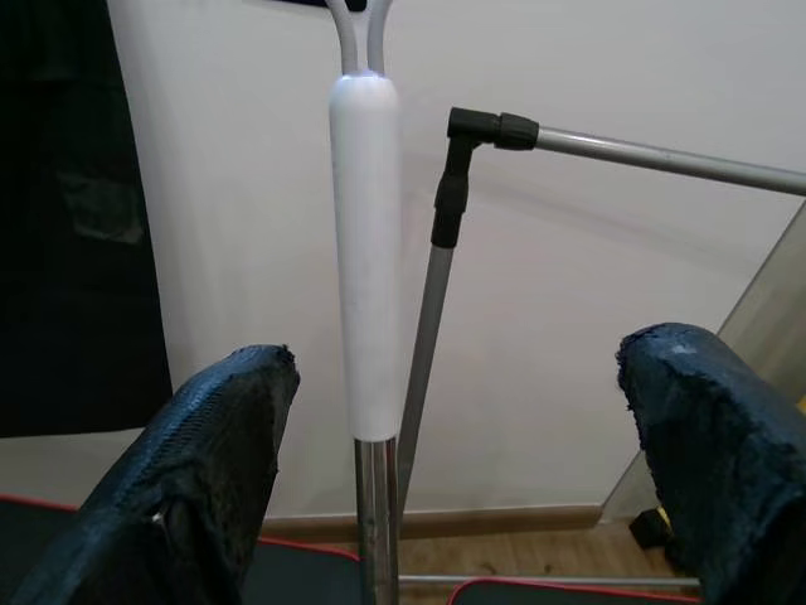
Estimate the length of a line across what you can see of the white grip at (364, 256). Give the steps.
Real size ≈ 2.0 cm
Endpoints: (337, 257), (399, 256)
Size in the image = √((399 - 337)² + (257 - 256)²) = 62 px
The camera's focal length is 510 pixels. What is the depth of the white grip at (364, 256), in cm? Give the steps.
Depth = focal length · real size / size in the image = 510 · 2.0 / 62 = 16.5 cm
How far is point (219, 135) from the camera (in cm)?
46.1
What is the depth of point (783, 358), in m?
0.88
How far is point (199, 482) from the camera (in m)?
0.06
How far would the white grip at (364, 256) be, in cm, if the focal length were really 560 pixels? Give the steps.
Depth = focal length · real size / size in the image = 560 · 2.0 / 62 = 18.1 cm
